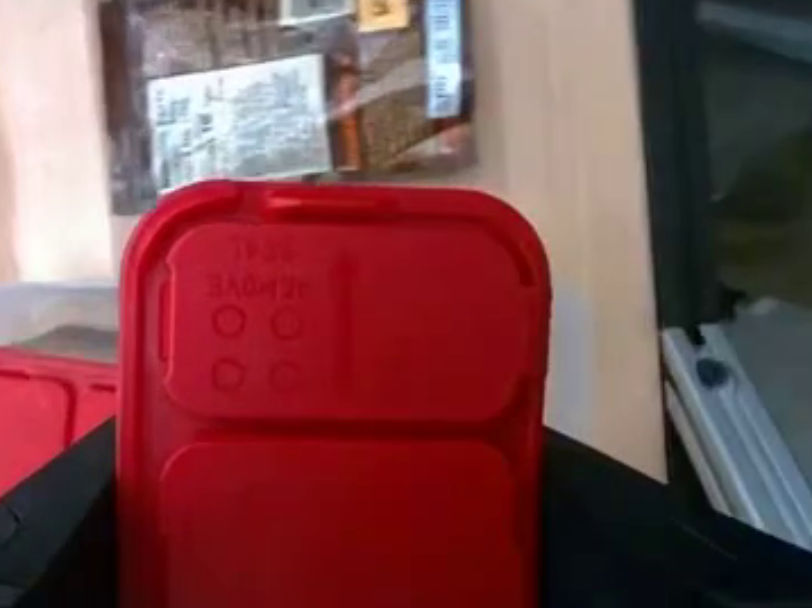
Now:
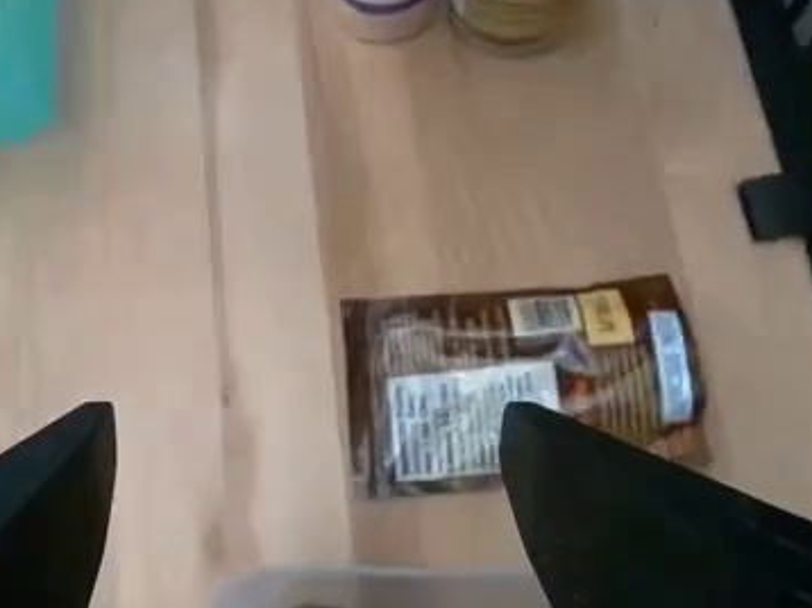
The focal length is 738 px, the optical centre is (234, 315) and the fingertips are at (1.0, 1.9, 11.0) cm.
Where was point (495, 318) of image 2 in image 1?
[264, 6]
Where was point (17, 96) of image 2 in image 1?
out of view
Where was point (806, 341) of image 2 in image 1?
[604, 21]
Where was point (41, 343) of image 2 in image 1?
out of view
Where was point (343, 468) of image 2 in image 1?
[103, 182]
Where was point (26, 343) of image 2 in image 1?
out of view
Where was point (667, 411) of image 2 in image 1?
[432, 107]
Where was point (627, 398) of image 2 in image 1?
[393, 93]
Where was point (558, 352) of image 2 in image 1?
[328, 42]
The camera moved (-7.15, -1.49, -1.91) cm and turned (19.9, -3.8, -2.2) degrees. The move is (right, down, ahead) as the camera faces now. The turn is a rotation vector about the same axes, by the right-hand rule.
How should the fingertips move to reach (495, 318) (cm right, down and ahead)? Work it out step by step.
Match in image 1: (264, 6)
Lens distortion: small
Corrected for the turn = (264, 6) rotated by (-19.9, 3.8, 2.2) degrees = (316, 280)
Shift in x = 316 - 495 = -179 px
Pixels from centre = 316 - 234 = 82 px
Depth = (focal length · move right - pixels from centre · move ahead) / shift = (738 · (-7.15) - 82 · (-1.91)) / (-179) = (-5276.7 - (-156.62)) / (-179) = -5120.08 / (-179) = 28.6 cm
Right of the camera = (x - centre x) · depth / focal length = (495 - 234) · 28.6 / 738 = 10.1 cm
Down from the camera = (y - centre y) · depth / focal length = (318 - 315) · 28.6 / 738 = 0.1 cm
Offset = (right, down, depth) - fingertips = (10.1, 0.1, 28.6) - (1.0, 1.9, 11.0) = (9.1, -1.8, 17.6) cm
Between the fingers? no
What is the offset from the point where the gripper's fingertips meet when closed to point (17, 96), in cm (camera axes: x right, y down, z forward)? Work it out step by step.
Match in image 1: out of view, so can't triangulate
Depth by eye ≈ 32.1 cm
Right of the camera = (x - centre x) · depth / focal length = (17 - 234) · 32.1 / 738 = -9.4 cm
Down from the camera = (y - centre y) · depth / focal length = (96 - 315) · 32.1 / 738 = -9.5 cm
Offset = (right, down, depth) - fingertips = (-9.4, -9.5, 32.1) - (1.0, 1.9, 11.0) = (-10.4, -11.4, 21.1) cm
Between the fingers? no
